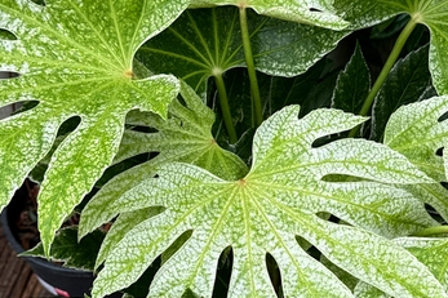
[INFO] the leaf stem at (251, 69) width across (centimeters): 0.5
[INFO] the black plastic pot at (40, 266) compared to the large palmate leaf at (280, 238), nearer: large palmate leaf
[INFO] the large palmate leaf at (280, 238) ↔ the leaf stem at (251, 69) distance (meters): 0.137
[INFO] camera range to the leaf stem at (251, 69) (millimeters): 733
